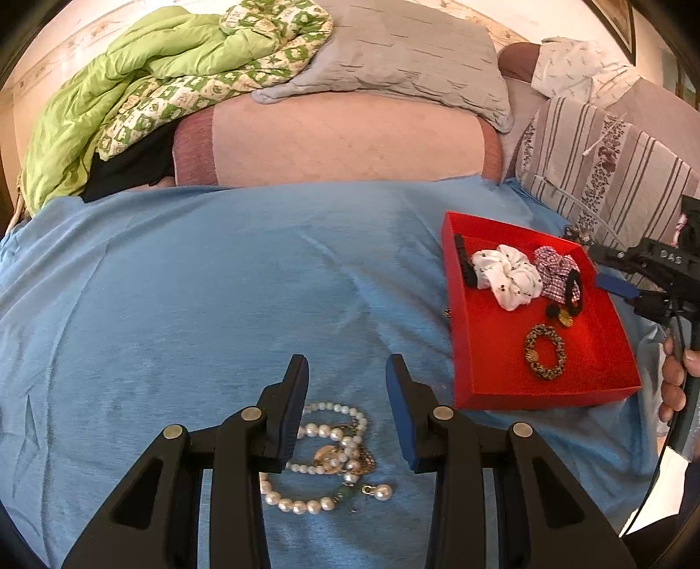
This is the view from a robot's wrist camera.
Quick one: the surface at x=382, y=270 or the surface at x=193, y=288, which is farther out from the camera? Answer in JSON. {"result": "surface at x=382, y=270"}
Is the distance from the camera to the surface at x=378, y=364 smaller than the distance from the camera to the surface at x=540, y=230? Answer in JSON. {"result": true}
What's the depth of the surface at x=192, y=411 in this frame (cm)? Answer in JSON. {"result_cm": 16.2}
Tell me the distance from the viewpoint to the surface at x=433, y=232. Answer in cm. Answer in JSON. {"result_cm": 36.7}
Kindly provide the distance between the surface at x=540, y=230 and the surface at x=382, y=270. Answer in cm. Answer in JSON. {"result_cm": 39.9}
